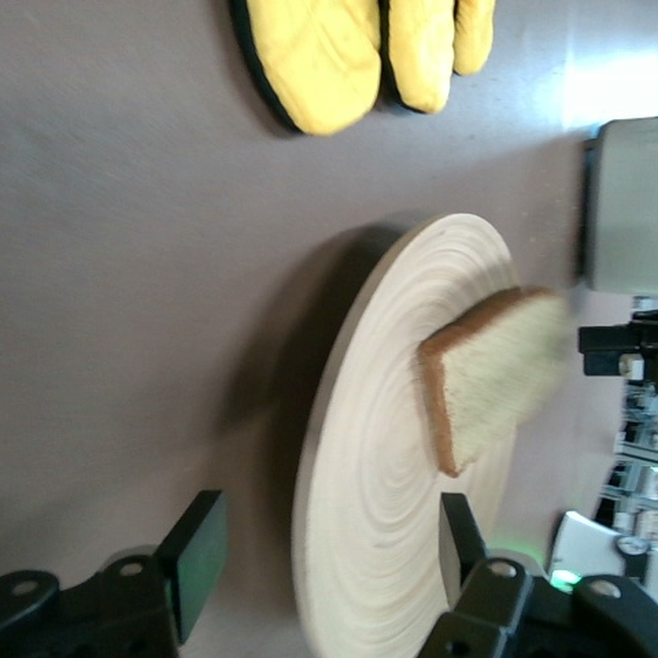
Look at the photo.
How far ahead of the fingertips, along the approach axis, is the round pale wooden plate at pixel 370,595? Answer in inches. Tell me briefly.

6.0 inches ahead.

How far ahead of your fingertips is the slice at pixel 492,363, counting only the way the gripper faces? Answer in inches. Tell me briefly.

Approximately 9.4 inches.

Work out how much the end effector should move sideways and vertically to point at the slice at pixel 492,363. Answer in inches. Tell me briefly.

4.2 inches right and 0.8 inches up in the gripper's frame.

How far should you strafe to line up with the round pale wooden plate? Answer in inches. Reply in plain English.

0.5 inches right to line up with the round pale wooden plate.

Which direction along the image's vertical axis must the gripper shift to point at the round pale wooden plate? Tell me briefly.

Down.

